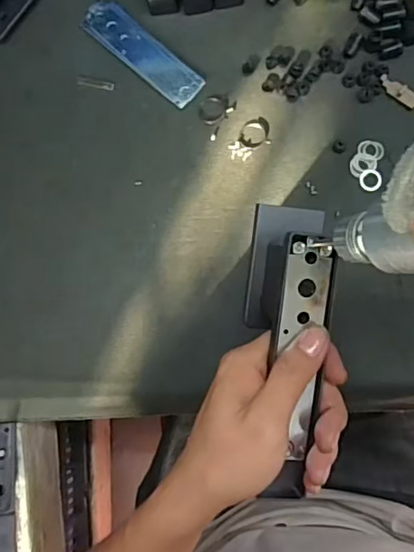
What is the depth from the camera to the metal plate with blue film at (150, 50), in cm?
51.3
